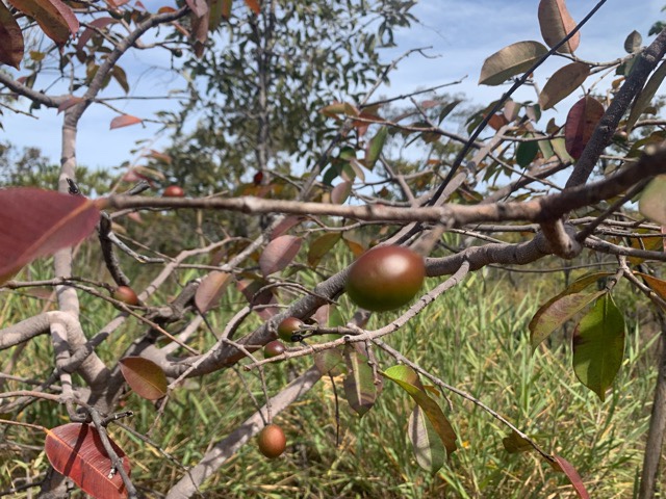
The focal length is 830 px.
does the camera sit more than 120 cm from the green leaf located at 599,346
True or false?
False

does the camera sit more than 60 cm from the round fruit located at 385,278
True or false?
False

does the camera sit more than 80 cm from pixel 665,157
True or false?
False

